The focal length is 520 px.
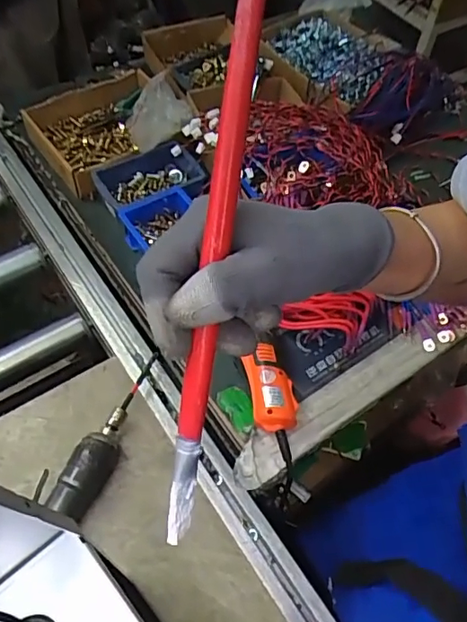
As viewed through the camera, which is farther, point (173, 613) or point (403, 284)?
point (173, 613)

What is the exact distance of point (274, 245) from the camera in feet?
0.821

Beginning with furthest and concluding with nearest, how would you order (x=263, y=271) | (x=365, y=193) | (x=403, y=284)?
(x=365, y=193)
(x=403, y=284)
(x=263, y=271)

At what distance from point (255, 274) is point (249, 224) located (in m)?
0.031

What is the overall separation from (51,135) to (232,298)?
0.750m

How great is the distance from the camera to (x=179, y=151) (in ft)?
2.521

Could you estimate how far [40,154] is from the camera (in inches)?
32.69

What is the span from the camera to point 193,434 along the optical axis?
0.274 metres

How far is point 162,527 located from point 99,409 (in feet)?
0.508

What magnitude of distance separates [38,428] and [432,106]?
80.9 cm

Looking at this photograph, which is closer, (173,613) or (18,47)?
(173,613)

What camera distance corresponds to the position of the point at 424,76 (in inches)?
34.79

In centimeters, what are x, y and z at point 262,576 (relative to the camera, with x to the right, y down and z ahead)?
(2.9, 26.8, 52.7)

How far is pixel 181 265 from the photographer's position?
24.8cm

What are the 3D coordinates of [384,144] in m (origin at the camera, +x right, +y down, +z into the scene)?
(0.244, -0.270, 0.835)

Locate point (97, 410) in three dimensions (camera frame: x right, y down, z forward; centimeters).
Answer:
(-16.1, 11.8, 61.5)

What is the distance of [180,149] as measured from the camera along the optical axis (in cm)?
76.7

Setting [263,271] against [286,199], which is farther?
[286,199]

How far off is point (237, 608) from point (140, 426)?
0.705 ft

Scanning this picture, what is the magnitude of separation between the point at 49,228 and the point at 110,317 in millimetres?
191

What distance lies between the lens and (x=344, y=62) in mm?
898

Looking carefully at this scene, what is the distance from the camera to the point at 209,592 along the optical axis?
0.517m

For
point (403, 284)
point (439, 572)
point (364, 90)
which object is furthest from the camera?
point (364, 90)
